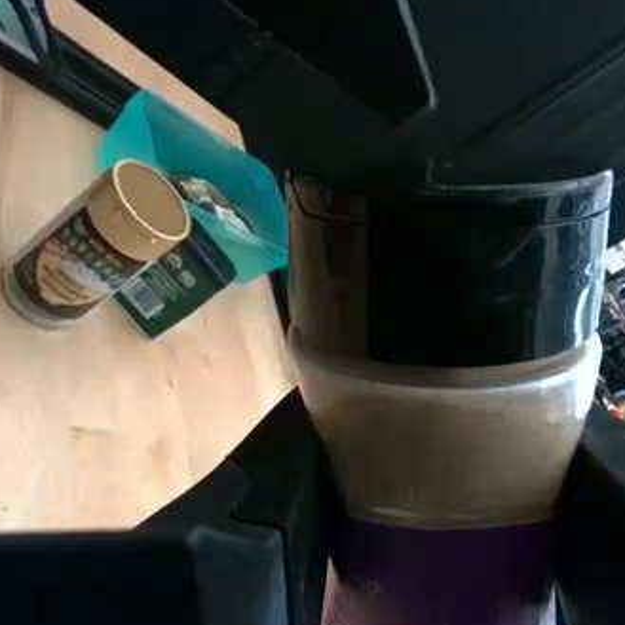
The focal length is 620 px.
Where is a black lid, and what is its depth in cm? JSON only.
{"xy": [447, 270], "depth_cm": 7.0}
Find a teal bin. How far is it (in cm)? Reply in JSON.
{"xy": [261, 249], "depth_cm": 57.7}
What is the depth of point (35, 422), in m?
0.349
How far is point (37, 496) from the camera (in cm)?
32.7
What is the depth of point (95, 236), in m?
0.351
